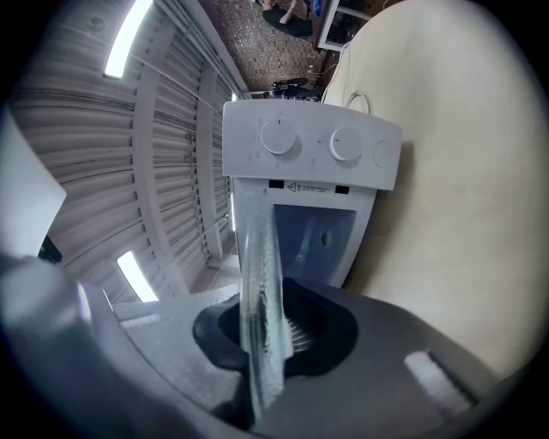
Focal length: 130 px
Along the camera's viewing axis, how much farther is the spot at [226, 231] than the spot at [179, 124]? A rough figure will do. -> 2.5 m
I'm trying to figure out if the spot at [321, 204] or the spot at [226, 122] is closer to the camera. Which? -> The spot at [226, 122]
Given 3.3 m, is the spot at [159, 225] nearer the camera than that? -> Yep
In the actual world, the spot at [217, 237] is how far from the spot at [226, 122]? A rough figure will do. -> 3.4 m
